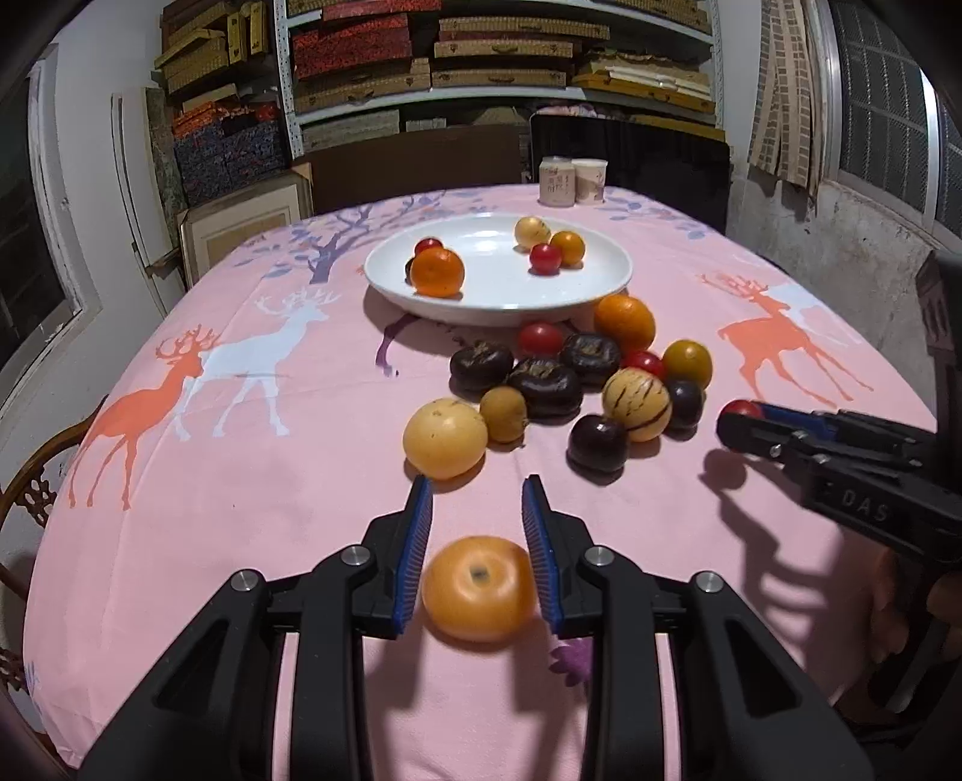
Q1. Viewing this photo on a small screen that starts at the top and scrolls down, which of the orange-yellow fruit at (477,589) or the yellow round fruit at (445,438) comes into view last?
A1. the orange-yellow fruit

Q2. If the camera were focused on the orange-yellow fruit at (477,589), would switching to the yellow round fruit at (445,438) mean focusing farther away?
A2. yes

